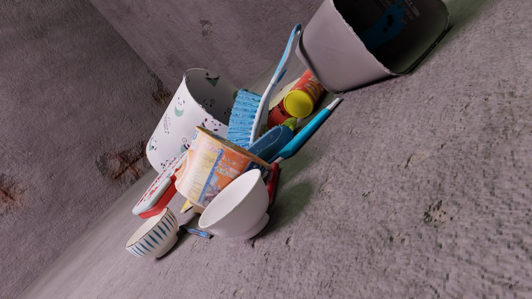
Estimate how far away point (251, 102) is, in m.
0.787
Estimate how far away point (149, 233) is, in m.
0.774
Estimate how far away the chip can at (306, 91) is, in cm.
95.2
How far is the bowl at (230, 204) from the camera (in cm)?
56.0
